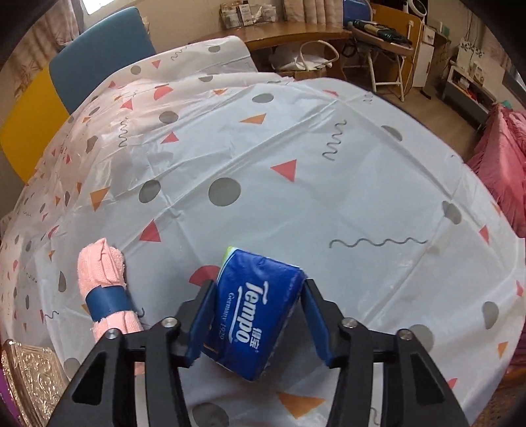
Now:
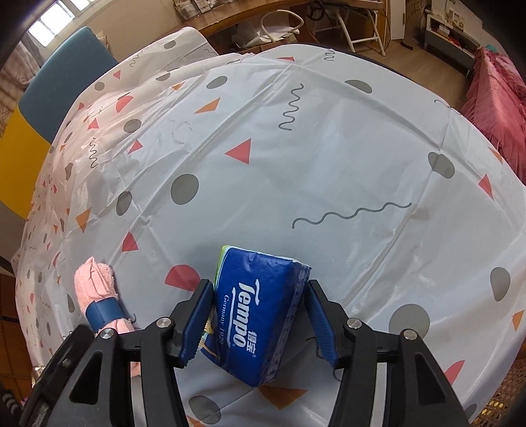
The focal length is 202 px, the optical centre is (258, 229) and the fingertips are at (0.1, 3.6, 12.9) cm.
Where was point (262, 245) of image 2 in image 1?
[301, 260]
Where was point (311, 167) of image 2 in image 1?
[349, 196]
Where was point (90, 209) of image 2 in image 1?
[108, 189]
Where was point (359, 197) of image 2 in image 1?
[387, 229]
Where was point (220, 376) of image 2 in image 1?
[231, 385]
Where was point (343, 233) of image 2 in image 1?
[372, 258]
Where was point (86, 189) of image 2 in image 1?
[110, 167]
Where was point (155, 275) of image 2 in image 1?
[179, 272]
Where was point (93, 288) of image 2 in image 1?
[101, 271]
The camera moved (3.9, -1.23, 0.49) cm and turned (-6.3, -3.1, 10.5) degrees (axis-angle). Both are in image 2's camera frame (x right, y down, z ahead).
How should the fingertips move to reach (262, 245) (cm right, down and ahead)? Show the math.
Same point in image 1: (301, 260)
Lens distortion: small
Corrected for the turn = (301, 260) rotated by (6.3, 3.1, -10.5) degrees = (315, 229)
Shift in x = 315 − 262 = 53 px
Pixels from centre = 315 − 258 = 57 px
Depth = (focal length × move right − pixels from centre × move ahead) ÷ shift = (202 × 3.9 − 57 × 0.49) ÷ 53 = (787.8 − 27.93) ÷ 53 = 759.87 ÷ 53 = 14.3 cm
Right of the camera = (x − centre x) × depth ÷ focal length = (262 − 258) × 14.3 ÷ 202 = 0.3 cm
Down from the camera = (y − centre y) × depth ÷ focal length = (245 − 229) × 14.3 ÷ 202 = 1.1 cm
From the fingertips = (right, down, depth) − fingertips = (0.3, 1.1, 14.3) − (0.1, 3.6, 12.9) = (0.2, -2.5, 1.4) cm
Would the fingertips close on that exact spot? no
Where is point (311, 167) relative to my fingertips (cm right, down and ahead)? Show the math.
Same point in image 1: (349, 196)
Lens distortion: too large to triangulate
Estimated depth ≈ 14.8 cm
Right of the camera ≈ 4.1 cm
Down from the camera ≈ -4.8 cm
From the fingertips = (right, down, depth) − fingertips = (4.1, -4.8, 14.8) − (0.1, 3.6, 12.9) = (4.0, -8.4, 1.9) cm
Would the fingertips close on that exact spot? no
